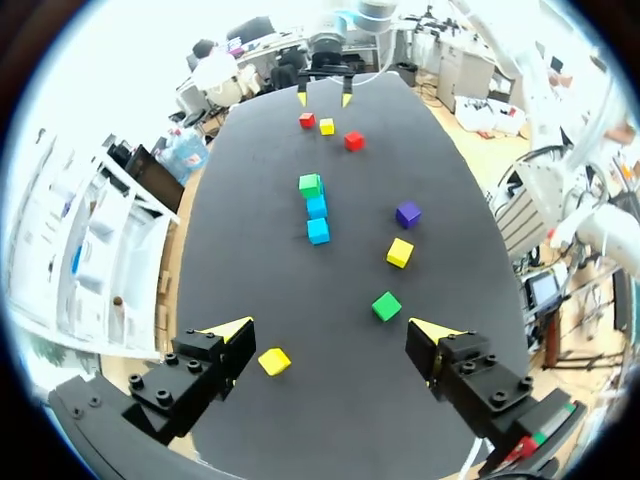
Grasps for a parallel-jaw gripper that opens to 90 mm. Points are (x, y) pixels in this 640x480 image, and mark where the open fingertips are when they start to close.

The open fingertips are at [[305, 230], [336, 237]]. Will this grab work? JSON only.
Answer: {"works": true}

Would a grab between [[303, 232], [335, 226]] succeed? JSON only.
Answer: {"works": true}

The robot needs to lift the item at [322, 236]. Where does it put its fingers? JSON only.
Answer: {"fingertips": [[305, 237], [334, 230]]}

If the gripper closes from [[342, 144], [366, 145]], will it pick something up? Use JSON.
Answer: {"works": true}

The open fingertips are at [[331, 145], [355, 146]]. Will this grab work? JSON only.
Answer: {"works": false, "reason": "finger_hits_object"}

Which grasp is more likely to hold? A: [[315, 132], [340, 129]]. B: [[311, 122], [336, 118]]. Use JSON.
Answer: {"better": "A", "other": "misses"}

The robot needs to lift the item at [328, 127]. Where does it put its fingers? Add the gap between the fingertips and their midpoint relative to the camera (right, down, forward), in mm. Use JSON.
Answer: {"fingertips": [[318, 130], [338, 128]], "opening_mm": 50, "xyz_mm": [-4, -291, 476]}

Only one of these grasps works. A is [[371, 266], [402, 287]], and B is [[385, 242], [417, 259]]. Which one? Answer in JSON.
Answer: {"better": "B", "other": "misses"}

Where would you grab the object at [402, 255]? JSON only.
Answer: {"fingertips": [[384, 249], [413, 262]]}

